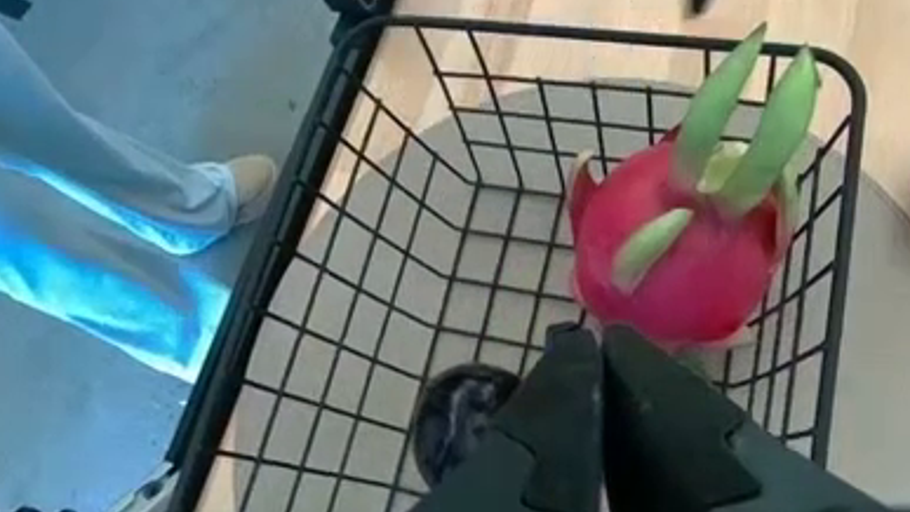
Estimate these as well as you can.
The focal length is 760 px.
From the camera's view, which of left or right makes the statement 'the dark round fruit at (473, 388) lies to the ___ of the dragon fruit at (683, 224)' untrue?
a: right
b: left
a
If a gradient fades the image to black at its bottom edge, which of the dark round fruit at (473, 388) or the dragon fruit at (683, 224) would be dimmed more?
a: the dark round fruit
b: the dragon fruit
a
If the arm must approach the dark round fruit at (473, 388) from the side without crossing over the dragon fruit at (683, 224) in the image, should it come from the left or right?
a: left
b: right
a
